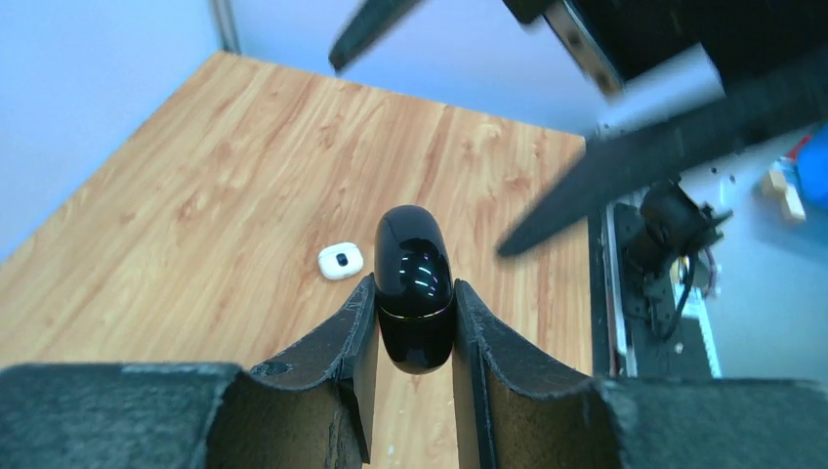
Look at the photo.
Tell me how wide the small white case at pixel x=337, y=269 is. A rough figure will do. 54mm
depth from camera for the small white case at pixel x=337, y=269
A rough figure will do. 517mm
